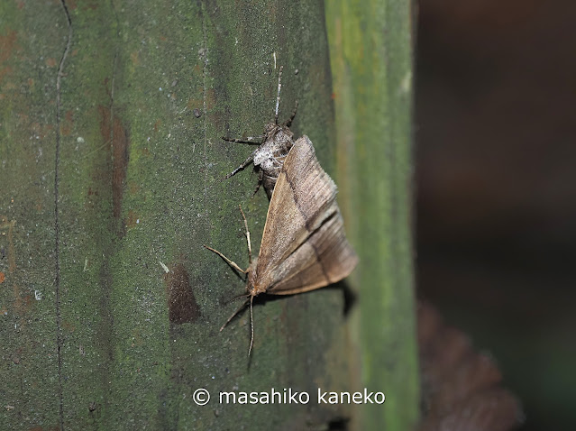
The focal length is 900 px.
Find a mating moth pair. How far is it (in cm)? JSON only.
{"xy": [294, 221], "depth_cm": 8.5}
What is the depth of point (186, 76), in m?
0.07
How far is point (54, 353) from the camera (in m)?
0.07
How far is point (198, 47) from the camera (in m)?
0.07
